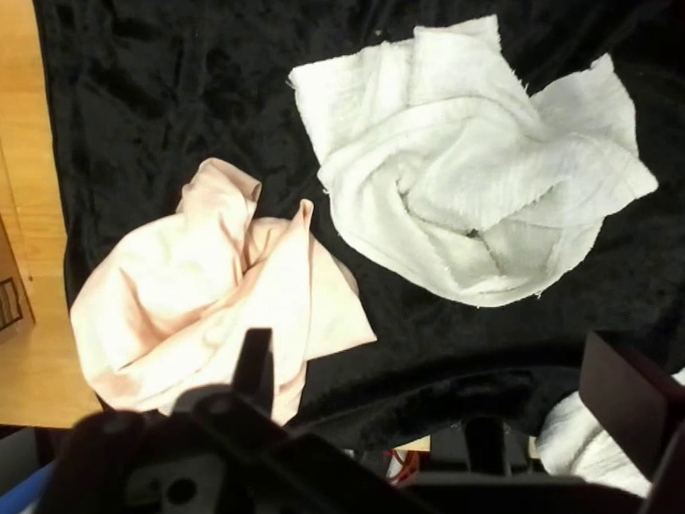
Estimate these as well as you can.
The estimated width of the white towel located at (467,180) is 21cm.
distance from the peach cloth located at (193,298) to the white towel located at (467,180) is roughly 20cm
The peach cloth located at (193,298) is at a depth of 40cm.
